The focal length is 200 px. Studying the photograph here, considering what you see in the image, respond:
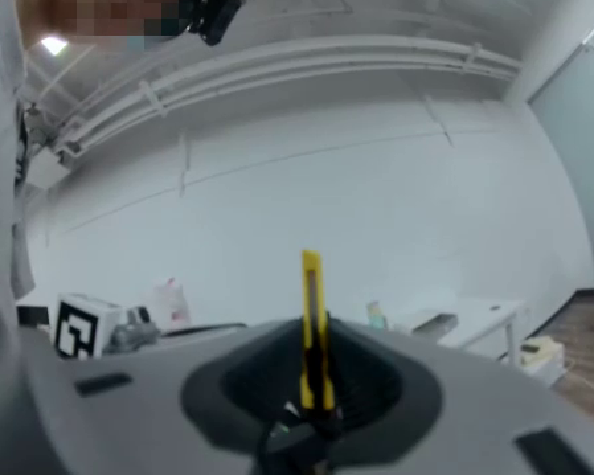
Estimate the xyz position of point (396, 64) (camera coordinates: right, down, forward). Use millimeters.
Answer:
(837, -1490, 1230)

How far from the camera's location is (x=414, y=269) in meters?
1.281

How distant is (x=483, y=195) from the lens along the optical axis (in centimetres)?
129.9

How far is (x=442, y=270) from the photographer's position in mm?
1252

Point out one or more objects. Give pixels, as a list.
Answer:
- cutter [311, 286]

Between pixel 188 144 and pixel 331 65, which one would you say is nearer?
pixel 331 65

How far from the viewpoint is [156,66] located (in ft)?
3.908

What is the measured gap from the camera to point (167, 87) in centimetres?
126.7

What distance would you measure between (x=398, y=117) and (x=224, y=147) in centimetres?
166.3

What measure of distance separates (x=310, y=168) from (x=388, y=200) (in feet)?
2.131

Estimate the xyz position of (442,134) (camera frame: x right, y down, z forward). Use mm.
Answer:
(1355, -956, 1440)

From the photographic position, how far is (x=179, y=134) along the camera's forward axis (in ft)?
5.522

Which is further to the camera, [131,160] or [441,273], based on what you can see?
[131,160]

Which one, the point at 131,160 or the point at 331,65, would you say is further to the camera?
the point at 131,160

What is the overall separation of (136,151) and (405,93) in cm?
296.4

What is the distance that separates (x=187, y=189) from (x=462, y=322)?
211.9cm

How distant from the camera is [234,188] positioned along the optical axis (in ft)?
4.986

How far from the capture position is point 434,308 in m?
1.212
